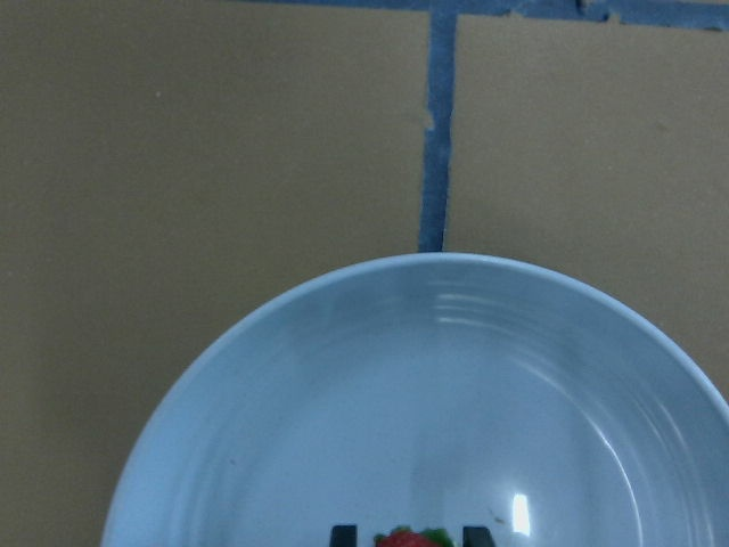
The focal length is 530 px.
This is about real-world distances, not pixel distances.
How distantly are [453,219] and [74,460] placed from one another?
0.152 m

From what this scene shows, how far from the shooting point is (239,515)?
17.0 centimetres

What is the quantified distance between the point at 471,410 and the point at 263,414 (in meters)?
0.068

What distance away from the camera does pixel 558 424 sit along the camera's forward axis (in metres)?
0.175

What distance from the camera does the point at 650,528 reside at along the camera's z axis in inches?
6.76

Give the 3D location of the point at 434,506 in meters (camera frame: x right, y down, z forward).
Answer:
(0.023, 0.077, 0.173)

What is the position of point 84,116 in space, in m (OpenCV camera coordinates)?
(-0.096, -0.053, 0.180)

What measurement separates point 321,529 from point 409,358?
6.3 cm

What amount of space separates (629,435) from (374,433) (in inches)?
3.29

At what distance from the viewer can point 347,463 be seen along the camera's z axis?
17.3cm

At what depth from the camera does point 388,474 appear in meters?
0.174

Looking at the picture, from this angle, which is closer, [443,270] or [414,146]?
[443,270]

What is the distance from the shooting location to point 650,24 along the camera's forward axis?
0.185 meters

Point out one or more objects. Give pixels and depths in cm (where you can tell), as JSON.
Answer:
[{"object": "strawberry", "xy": [408, 537]}, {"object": "plate", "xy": [456, 376], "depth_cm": 17.5}]

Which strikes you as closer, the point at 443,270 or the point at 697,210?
the point at 443,270

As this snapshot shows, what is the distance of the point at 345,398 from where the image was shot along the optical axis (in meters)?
0.174

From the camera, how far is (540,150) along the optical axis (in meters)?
0.182
